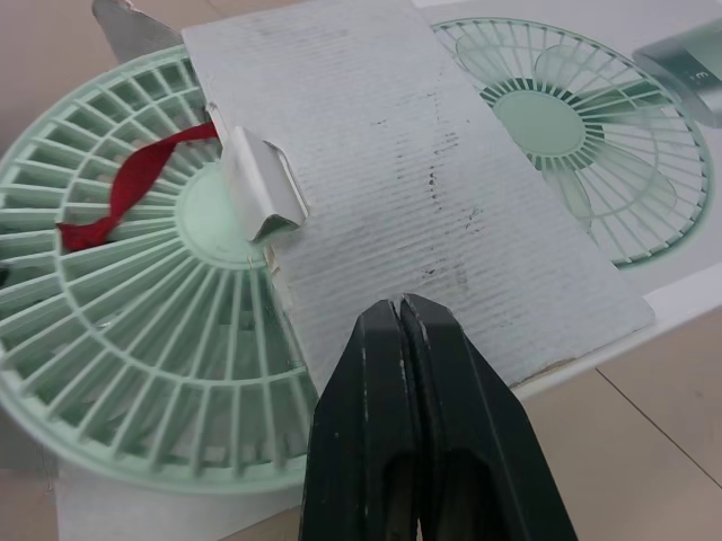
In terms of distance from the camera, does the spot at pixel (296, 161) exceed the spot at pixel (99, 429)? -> Yes.
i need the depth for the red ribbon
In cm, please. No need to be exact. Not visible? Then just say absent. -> 12 cm.
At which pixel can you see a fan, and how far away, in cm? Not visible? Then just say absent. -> (148, 317), 11 cm
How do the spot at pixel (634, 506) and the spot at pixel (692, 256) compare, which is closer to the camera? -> The spot at pixel (692, 256).
